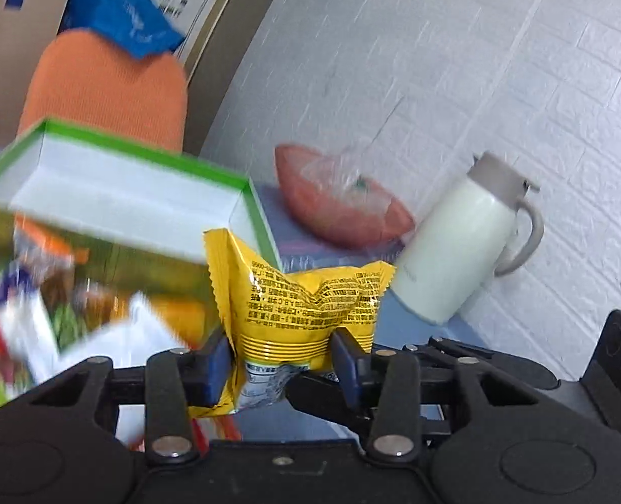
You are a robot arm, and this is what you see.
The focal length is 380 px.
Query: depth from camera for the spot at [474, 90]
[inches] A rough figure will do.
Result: about 23 inches
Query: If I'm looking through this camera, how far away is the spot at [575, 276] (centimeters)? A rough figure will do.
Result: about 47 centimeters
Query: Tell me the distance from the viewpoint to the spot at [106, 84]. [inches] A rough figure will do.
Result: about 23 inches
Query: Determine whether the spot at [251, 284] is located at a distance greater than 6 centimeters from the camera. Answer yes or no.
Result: yes
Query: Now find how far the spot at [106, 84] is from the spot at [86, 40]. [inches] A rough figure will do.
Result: about 4 inches
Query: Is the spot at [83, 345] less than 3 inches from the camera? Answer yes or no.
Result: no
